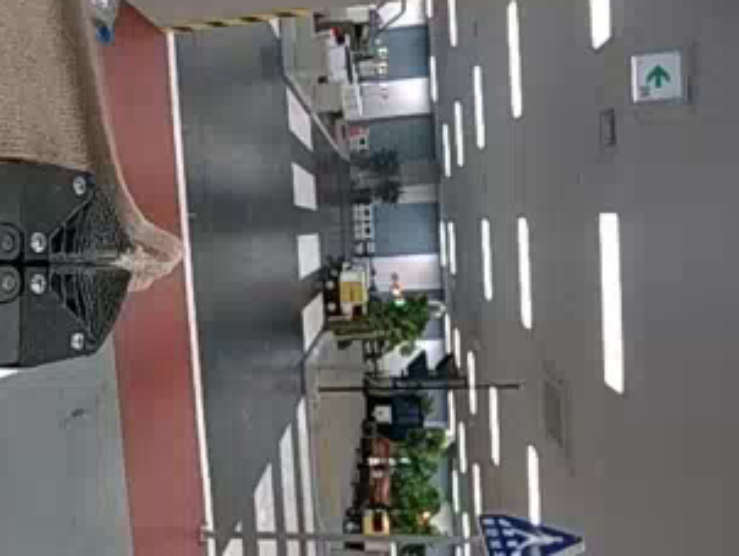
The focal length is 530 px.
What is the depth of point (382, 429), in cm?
1322.7
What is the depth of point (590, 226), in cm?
406.4
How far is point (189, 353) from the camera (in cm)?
302.7
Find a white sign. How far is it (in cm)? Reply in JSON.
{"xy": [657, 77], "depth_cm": 262.2}
